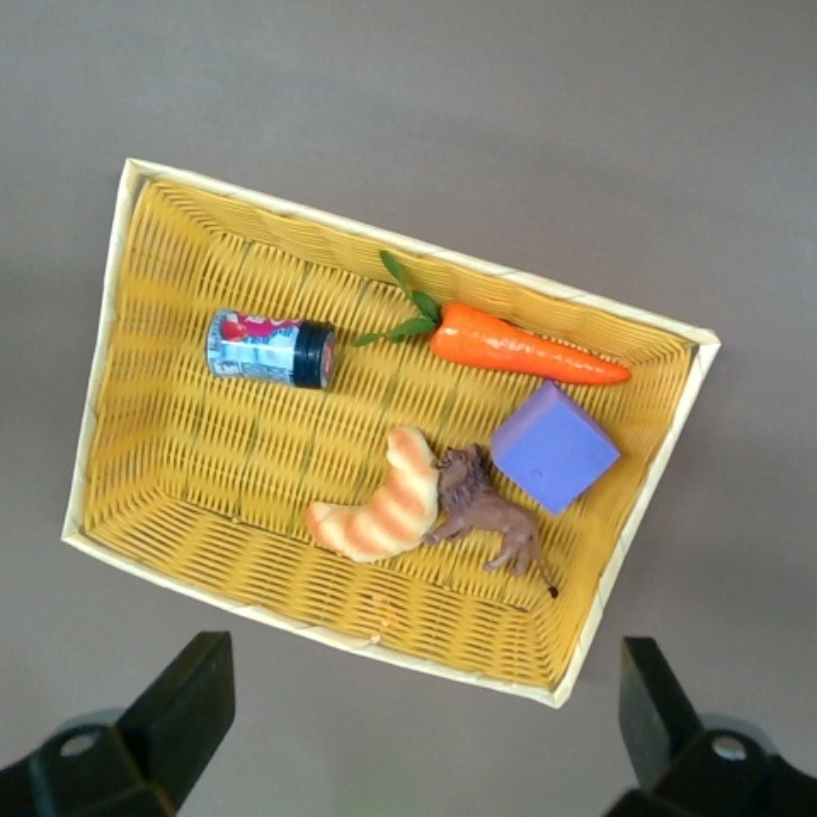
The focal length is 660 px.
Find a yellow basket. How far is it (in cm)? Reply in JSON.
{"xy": [203, 467], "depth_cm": 51.1}
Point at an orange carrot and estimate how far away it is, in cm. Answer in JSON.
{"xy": [467, 336], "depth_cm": 44.5}
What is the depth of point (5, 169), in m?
0.472
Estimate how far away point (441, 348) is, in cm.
44.8
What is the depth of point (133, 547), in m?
0.473
